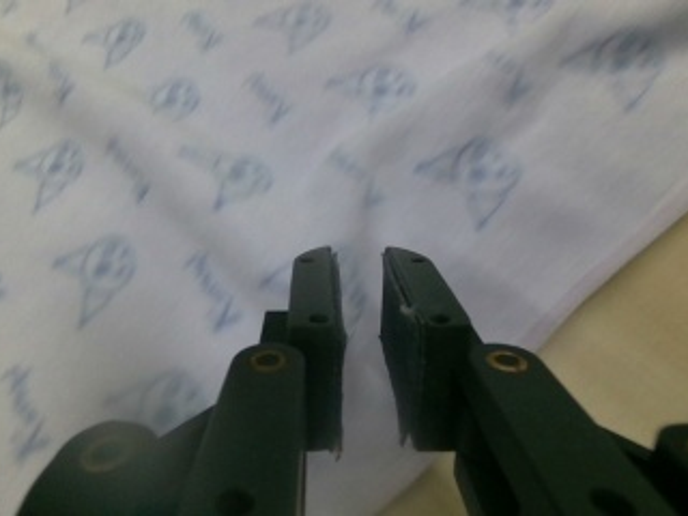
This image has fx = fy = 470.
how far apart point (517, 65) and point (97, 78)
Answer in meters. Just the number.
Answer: 0.159
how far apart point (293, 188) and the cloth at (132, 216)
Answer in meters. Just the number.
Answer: 0.056
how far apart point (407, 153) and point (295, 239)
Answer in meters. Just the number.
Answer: 0.042
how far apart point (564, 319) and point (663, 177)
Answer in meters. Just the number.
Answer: 0.051
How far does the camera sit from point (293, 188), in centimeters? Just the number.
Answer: 14.3
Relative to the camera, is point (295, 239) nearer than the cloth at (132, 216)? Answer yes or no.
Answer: Yes
